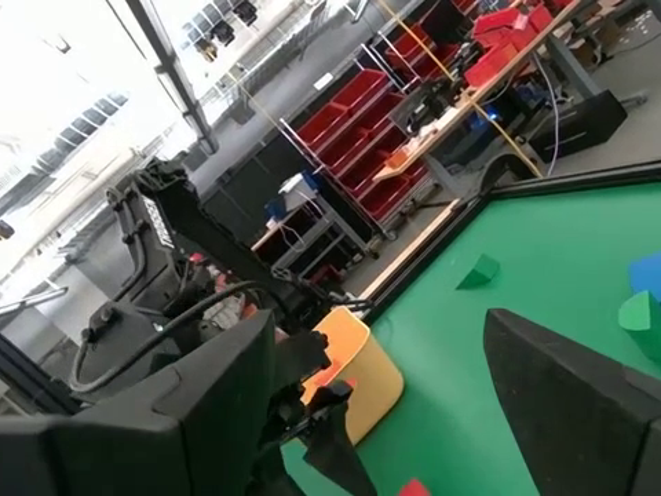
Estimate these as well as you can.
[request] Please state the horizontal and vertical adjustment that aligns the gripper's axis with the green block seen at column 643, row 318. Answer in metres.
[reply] You'd move 0.190 m right and 0.087 m down.
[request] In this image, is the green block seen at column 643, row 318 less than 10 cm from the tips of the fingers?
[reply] no
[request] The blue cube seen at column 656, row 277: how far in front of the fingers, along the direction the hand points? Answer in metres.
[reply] About 0.205 m, forward only.
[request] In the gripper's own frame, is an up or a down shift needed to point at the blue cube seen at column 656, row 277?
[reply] Shift down.
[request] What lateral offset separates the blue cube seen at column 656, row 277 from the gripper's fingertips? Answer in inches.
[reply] 9.0 in right or so.
